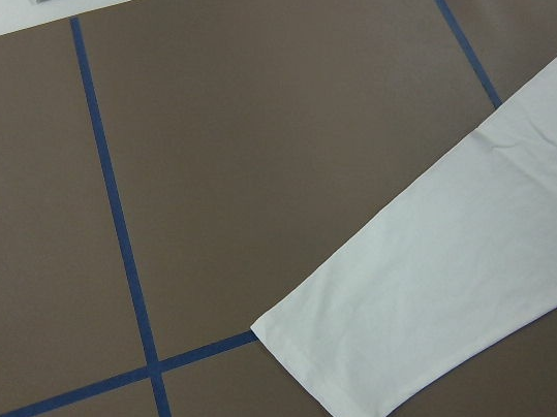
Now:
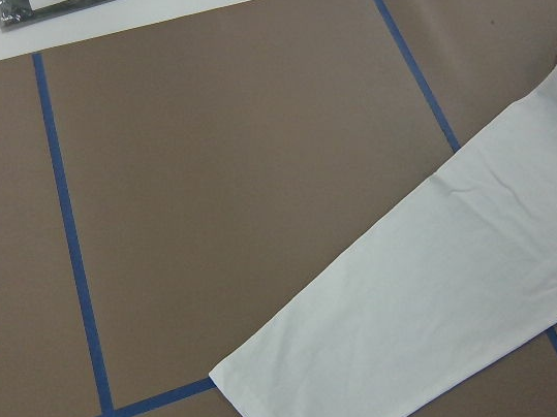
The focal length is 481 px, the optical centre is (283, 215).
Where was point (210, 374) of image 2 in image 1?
[252, 327]
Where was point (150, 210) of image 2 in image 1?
[189, 168]
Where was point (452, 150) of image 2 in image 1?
[493, 106]
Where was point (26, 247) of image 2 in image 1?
[69, 205]
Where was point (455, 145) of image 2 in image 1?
[496, 100]
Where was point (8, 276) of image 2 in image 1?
[53, 232]
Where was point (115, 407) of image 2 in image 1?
[159, 358]
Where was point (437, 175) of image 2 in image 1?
[479, 132]
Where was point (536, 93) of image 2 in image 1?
out of view
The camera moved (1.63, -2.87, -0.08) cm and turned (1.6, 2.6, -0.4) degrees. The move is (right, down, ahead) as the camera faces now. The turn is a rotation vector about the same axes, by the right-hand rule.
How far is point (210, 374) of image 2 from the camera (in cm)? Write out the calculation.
Match in image 1: (252, 327)
Lens distortion: small
With the camera's turn undone = (252, 327) rotated by (-1.6, -2.6, 0.4) degrees = (229, 341)
Parallax in y = 341 - 374 = -33 px
Pixels from centre = 341 - 215 = 126 px
Depth = (focal length * move down - pixels from centre * move ahead) / parallax = (481 * (-2.87) - 126 * (-0.08)) / (-33) = (-1380.47 - (-10.08)) / (-33) = -1370.39 / (-33) = 41.5 cm
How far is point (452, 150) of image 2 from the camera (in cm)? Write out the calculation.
Match in image 1: (493, 106)
Lens distortion: small
With the camera's turn undone = (493, 106) rotated by (-1.6, -2.6, 0.4) degrees = (467, 123)
Parallax in y = 123 - 150 = -27 px
Pixels from centre = 123 - 215 = -92 px
Depth = (focal length * move down - pixels from centre * move ahead) / parallax = (481 * (-2.87) - (-92) * (-0.08)) / (-27) = (-1380.47 - 7.36) / (-27) = -1387.83 / (-27) = 51.4 cm
